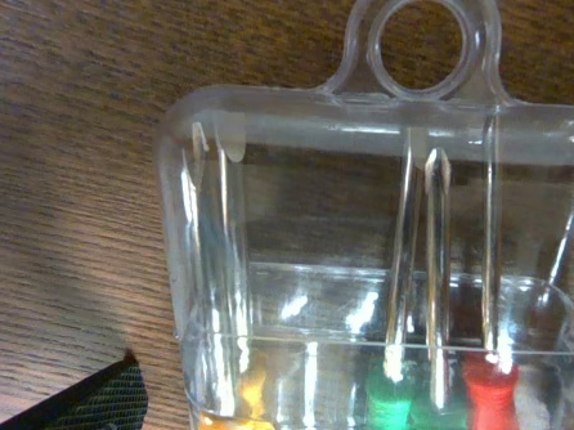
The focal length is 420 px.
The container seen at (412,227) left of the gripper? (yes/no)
no
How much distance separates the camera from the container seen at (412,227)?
77 millimetres
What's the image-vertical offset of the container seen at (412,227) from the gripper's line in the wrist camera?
up by 40 millimetres
